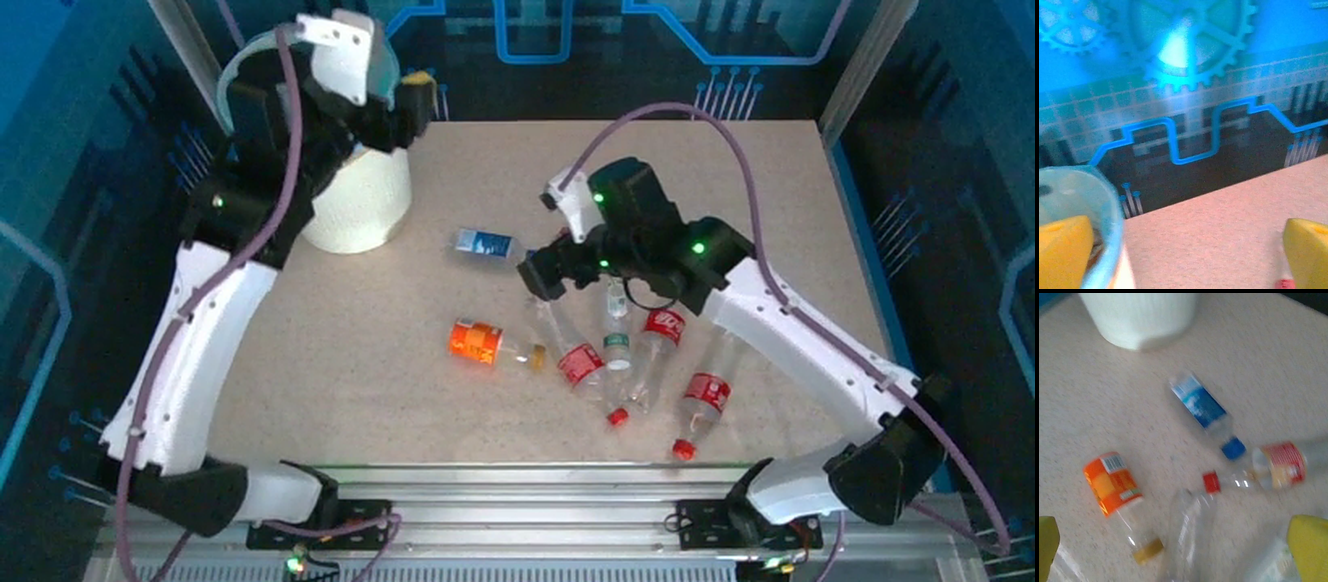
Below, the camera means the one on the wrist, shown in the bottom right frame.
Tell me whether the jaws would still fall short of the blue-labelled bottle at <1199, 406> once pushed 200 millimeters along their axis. yes
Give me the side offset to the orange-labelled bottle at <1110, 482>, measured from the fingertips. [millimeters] left by 78
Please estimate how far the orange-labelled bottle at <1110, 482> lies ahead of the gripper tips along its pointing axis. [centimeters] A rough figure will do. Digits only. 18
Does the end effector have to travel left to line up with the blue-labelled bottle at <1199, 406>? no
